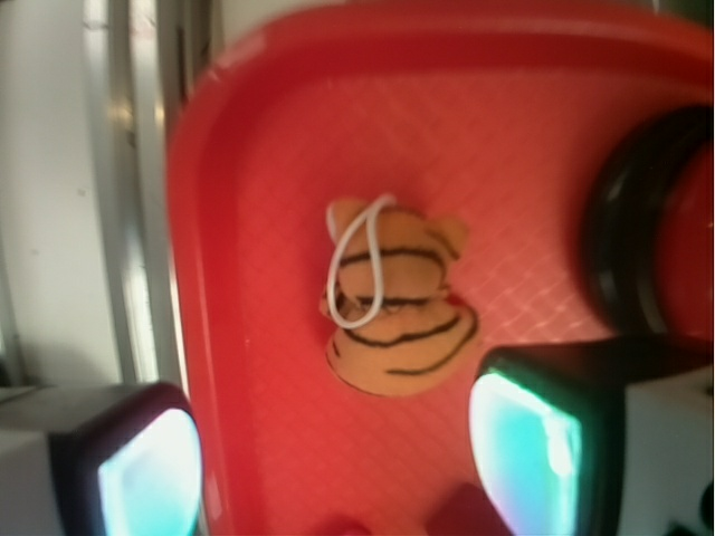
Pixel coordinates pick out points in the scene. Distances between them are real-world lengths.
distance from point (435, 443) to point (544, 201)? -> 95 mm
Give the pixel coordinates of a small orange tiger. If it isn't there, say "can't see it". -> (394, 309)
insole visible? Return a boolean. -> false
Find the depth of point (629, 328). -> 107 mm
